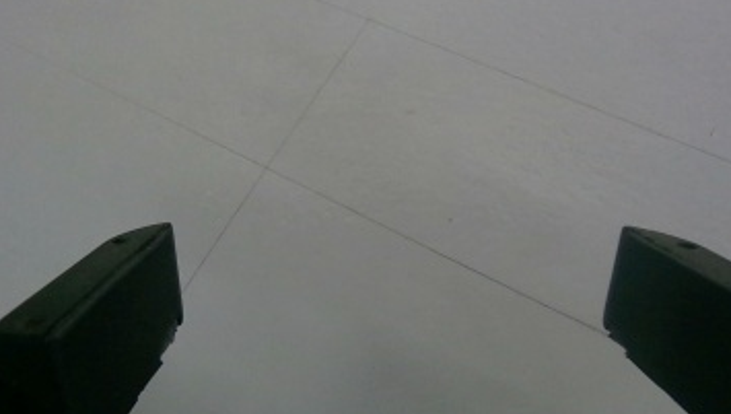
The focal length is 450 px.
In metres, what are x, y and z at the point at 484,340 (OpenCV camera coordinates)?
(0.043, 0.049, 0.162)

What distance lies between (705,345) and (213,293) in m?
0.148

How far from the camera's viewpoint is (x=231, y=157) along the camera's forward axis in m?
0.191

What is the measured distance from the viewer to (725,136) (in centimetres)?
19.7

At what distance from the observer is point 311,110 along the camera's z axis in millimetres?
200

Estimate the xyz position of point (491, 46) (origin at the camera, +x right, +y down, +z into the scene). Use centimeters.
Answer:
(5.9, -7.6, 21.5)

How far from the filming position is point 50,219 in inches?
7.03

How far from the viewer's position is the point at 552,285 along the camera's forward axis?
0.171 metres

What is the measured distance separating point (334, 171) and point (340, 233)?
2.8 cm

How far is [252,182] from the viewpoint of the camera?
0.611ft

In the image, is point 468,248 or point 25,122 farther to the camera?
point 25,122

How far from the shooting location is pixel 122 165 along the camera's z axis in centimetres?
18.9

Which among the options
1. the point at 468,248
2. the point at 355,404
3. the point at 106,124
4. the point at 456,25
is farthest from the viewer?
the point at 456,25

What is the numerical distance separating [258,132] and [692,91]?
19.5 centimetres

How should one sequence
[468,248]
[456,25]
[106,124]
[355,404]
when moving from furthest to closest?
[456,25], [106,124], [468,248], [355,404]

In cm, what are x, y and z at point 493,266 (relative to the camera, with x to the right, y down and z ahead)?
(4.9, 2.3, 17.3)

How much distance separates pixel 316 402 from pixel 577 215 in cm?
12.4

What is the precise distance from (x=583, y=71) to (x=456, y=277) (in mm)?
117

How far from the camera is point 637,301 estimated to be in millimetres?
87

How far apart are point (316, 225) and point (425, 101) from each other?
75mm

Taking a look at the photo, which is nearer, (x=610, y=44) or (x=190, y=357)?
(x=190, y=357)

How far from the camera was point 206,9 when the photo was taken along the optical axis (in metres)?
0.223
